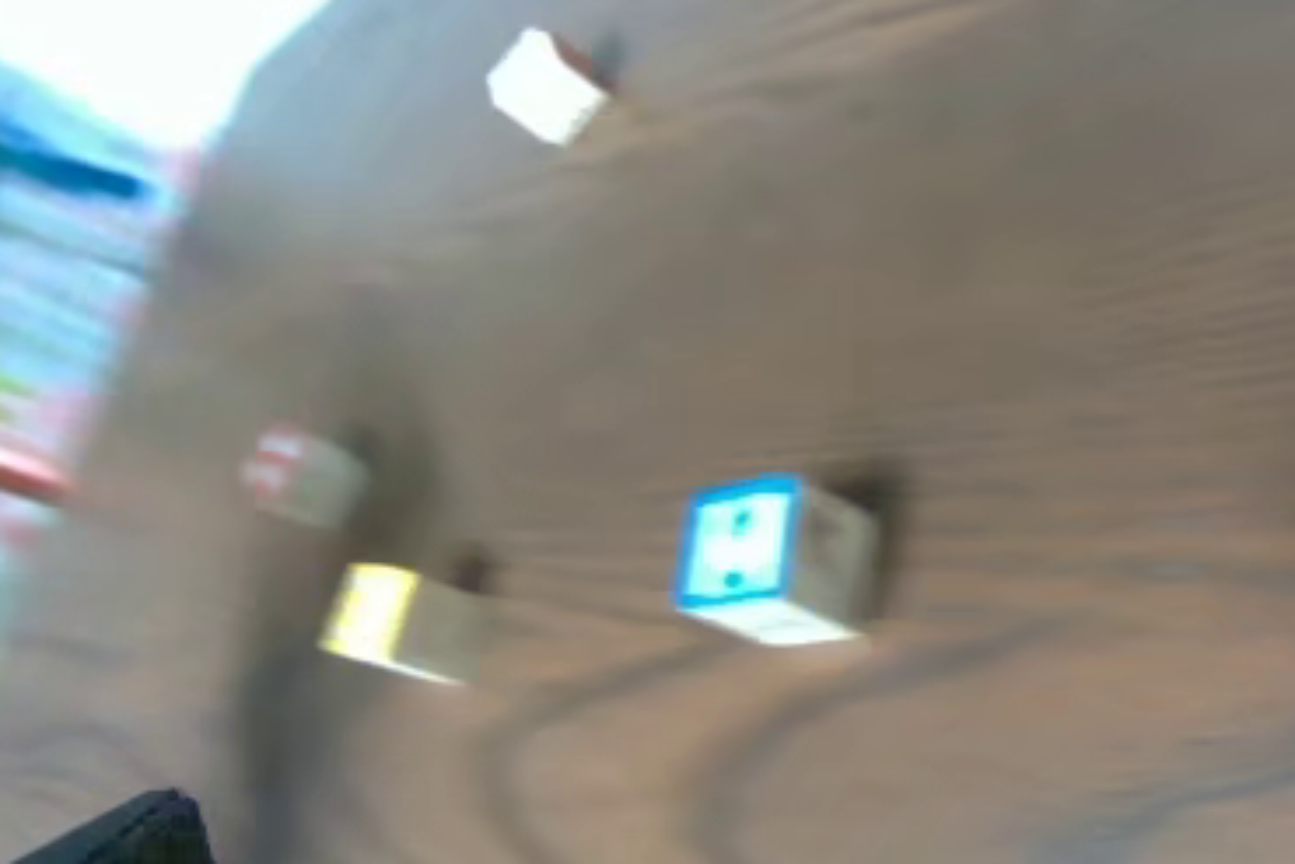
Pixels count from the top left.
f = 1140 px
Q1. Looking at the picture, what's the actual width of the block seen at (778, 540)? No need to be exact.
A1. 5 cm

